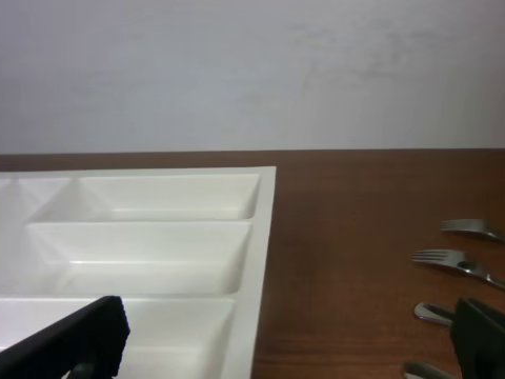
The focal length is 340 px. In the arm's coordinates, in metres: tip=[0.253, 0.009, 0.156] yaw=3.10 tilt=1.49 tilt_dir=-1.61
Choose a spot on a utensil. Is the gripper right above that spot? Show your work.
Utensil: pixel (473, 227)
Spot straight below the gripper: below the picture
Gap right in the picture ≈ 0.210 m
Gap up in the picture ≈ 0.252 m
Picture right, in the arm's axes = (cos(yaw), sin(yaw)) = (cos(3.10), sin(3.10)) = (-0.999, 0.042)
Picture up, in the arm's axes = (-sin(yaw), cos(yaw)) = (-0.042, -0.999)
Move = gap right * picture right + gap up * picture up = 0.210 * (-0.999, 0.042) + 0.252 * (-0.042, -0.999) = (-0.220, -0.243) m
New position = tip + move = (0.253, 0.009) + (-0.220, -0.243) = (0.033, -0.234) m
Distance to move = sqrt((-0.220)^2 + (-0.243)^2) = 0.328 m
Lined up (within 0.02 m)? 0.328 >= 0.02, so no
